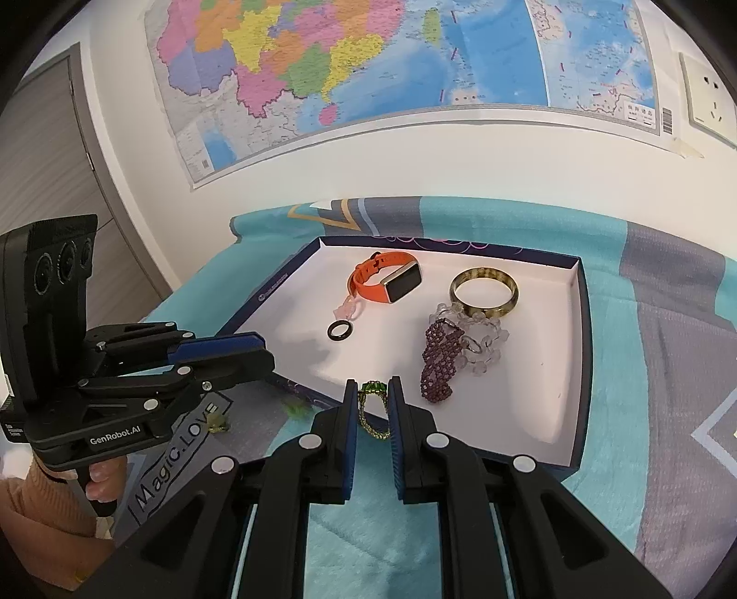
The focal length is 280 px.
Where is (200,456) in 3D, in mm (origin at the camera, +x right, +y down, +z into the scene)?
(-141, 114, 181)

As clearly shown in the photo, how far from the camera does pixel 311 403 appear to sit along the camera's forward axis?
197mm

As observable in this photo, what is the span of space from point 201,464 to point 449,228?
35.6cm

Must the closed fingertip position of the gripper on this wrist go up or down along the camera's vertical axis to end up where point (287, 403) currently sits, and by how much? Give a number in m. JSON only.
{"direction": "down", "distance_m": 0.030}

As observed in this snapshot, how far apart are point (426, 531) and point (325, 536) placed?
0.058 meters

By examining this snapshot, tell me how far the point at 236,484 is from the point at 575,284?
0.876 feet

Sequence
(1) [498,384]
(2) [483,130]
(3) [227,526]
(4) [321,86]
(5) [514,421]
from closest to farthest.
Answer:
(3) [227,526], (5) [514,421], (1) [498,384], (2) [483,130], (4) [321,86]

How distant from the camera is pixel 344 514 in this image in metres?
0.135

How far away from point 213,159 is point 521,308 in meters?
0.637

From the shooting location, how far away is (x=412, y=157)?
1.001 ft

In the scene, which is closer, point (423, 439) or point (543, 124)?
point (423, 439)

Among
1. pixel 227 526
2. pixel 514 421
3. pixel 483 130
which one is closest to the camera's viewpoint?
pixel 227 526

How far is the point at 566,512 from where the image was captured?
0.146ft

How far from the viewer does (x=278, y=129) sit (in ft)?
1.179

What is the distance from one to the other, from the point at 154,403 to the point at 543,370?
0.733ft

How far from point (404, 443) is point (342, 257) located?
0.281m

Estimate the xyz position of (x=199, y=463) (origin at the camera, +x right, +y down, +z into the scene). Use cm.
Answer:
(-13.9, 11.8, 17.7)

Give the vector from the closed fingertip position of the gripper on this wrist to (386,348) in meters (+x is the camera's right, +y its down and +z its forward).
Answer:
(0.011, -0.013, 0.091)

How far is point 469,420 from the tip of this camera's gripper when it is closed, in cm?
7.3

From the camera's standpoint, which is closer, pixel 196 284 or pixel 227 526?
pixel 227 526

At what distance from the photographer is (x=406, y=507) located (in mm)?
131

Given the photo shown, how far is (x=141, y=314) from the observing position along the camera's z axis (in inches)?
41.26

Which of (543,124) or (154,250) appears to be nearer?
(543,124)

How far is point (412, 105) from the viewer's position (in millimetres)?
255

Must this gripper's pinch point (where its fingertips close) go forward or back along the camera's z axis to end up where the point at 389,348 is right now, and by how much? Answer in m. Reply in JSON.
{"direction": "forward", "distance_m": 0.091}

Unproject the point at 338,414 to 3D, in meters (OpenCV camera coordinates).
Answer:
(-0.012, 0.034, 0.097)

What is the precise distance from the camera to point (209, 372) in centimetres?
12.2
